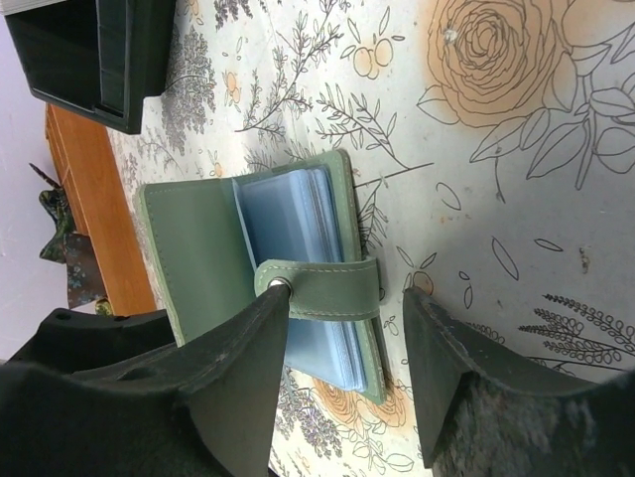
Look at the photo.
The z-distance from the camera to the surface at column 293, row 176 is 17.2 centimeters.
The surface at column 331, row 300 and the surface at column 293, row 176 are 5.2 centimeters apart.
Relative to the camera, the surface at column 180, row 295 sits at a depth of 17.0 centimeters.
The scene depth at the surface at column 606, row 361 is 9.7 centimeters.
For the surface at column 331, row 300 versus the surface at column 398, row 111, the deeper object is the surface at column 331, row 300.
Going straight from the surface at column 180, row 295 to the surface at column 2, row 278 covers 66.7 centimeters.
The nearer to the camera, of the surface at column 250, row 184 and the surface at column 2, row 278, is the surface at column 250, row 184.
